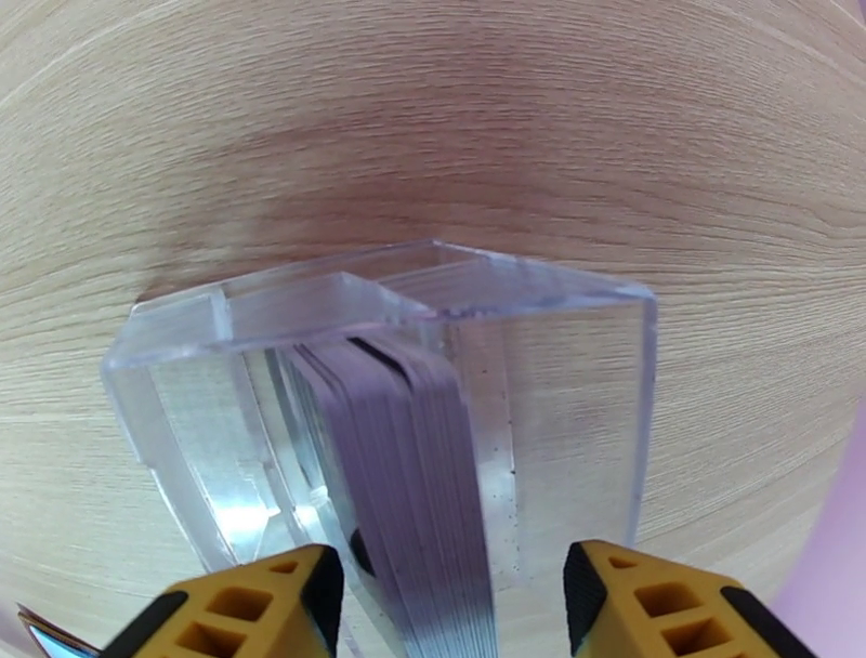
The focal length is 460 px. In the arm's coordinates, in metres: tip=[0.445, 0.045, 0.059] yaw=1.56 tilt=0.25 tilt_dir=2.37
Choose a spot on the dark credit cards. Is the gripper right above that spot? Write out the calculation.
Dark credit cards: at (401, 455)
Spot straight below the gripper: (459, 566)
Gap right in the image ≈ -0.011 m
Gap up in the image ≈ 0.035 m
Image right, in the arm's axes = (cos(yaw), sin(yaw)) = (cos(1.56), sin(1.56)) = (0.011, 1.000)
Image up, in the arm's axes = (-sin(yaw), cos(yaw)) = (-1.000, 0.011)
Move = gap right · image right + gap up · image up = -0.011 · (0.011, 1.000) + 0.035 · (-1.000, 0.011) = (-0.035, -0.011) m
New position = tip + move = (0.445, 0.045) + (-0.035, -0.011) = (0.410, 0.034) m
Distance to move = √((-0.035)² + (-0.011)²) = 0.037 m
Lined up (within 0.02 m)? 0.037 ≥ 0.02, so no
